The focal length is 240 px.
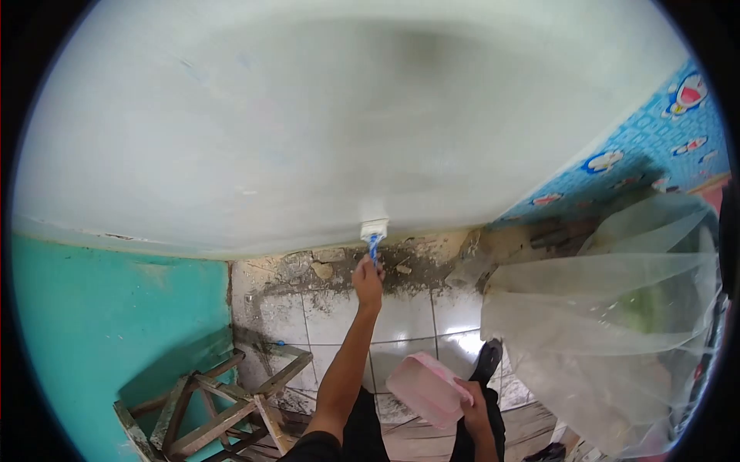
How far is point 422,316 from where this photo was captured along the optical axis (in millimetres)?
981

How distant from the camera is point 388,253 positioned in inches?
40.95

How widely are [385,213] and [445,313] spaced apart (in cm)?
60.6

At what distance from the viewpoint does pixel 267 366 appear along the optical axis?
1.112 metres

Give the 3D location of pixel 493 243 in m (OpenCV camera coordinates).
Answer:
(0.509, 0.016, 0.937)

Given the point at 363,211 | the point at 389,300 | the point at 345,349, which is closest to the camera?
the point at 345,349

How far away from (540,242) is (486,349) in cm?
51.1

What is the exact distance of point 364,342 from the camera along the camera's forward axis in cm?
47.1

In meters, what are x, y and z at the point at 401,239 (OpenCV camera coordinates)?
(0.112, -0.004, 1.035)

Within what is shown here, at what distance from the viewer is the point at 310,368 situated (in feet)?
3.474

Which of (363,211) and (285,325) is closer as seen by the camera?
(363,211)

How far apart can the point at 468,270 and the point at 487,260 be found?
0.149 m

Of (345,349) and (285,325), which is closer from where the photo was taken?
(345,349)

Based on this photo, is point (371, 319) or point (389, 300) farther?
point (389, 300)

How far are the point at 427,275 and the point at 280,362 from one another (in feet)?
2.991

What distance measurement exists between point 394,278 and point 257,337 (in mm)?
859

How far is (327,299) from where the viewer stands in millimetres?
1082

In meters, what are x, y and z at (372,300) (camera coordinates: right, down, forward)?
(-0.006, 0.126, 0.481)

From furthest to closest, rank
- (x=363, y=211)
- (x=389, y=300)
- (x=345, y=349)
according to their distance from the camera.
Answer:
(x=389, y=300)
(x=363, y=211)
(x=345, y=349)

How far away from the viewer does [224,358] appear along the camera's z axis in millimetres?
1066

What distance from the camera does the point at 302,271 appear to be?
3.620 ft

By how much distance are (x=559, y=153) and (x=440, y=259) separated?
73.9 cm

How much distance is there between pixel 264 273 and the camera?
1.162 metres
